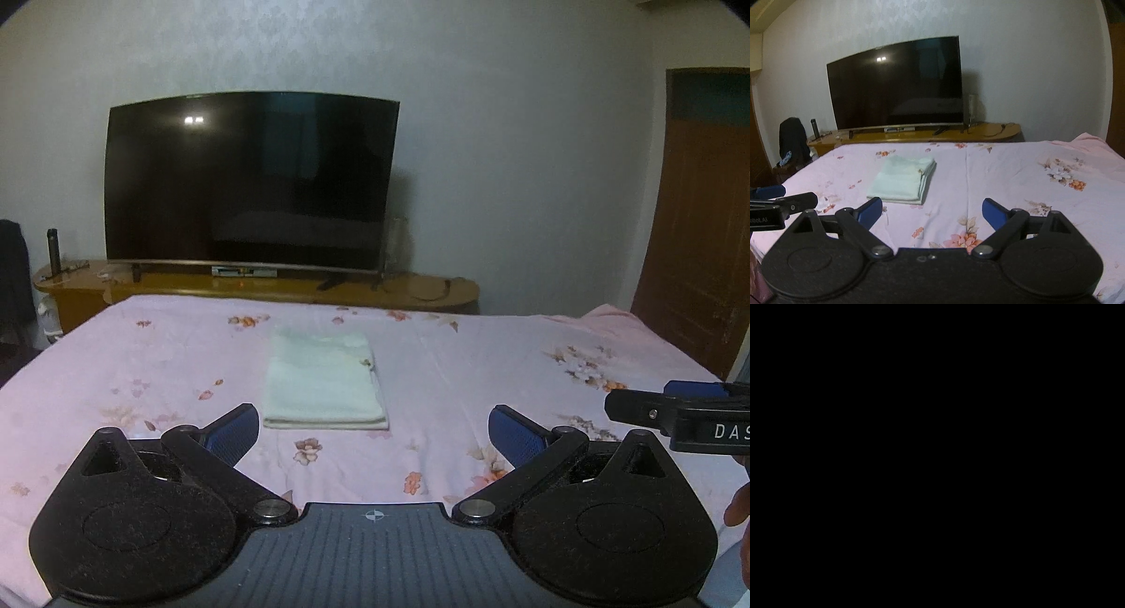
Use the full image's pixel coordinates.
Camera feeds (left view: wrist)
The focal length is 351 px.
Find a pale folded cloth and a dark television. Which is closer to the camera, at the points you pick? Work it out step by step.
Pale folded cloth: pixel (324, 379), depth ~ 60.0 cm
Dark television: pixel (248, 183), depth ~ 113.1 cm
Compare the depths: 60.0 < 113.1
Closer: pale folded cloth
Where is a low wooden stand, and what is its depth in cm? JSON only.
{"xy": [421, 290], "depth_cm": 141.1}
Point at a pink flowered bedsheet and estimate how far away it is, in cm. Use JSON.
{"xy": [492, 374], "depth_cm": 70.8}
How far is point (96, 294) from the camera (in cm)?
104.3
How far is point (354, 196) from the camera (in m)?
1.223
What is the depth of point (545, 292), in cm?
177.9
